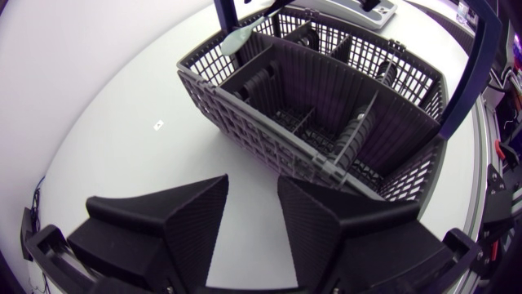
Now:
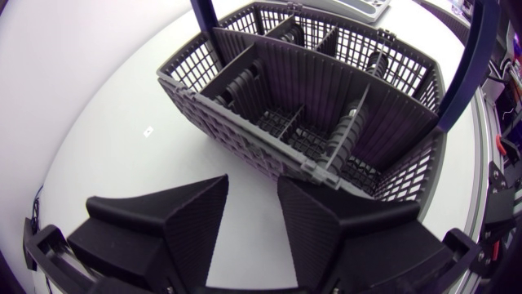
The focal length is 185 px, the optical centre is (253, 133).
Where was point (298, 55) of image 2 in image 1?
[313, 59]
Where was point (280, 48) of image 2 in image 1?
[296, 51]
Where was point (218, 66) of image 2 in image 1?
[235, 64]
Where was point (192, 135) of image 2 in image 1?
[203, 131]
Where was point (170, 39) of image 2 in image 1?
[179, 38]
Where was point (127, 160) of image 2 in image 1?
[135, 154]
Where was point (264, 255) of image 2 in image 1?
[272, 250]
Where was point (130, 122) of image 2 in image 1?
[138, 117]
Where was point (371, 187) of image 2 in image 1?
[376, 185]
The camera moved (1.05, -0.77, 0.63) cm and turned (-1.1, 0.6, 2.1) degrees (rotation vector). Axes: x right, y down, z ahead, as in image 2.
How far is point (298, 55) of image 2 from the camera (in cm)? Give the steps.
Same point in image 1: (313, 59)
Lens distortion: too large to triangulate
Depth by eye ~ 12.6 cm
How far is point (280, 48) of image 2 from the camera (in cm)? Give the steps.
Same point in image 1: (296, 51)
Lens distortion: too large to triangulate
Depth by eye ~ 13.2 cm
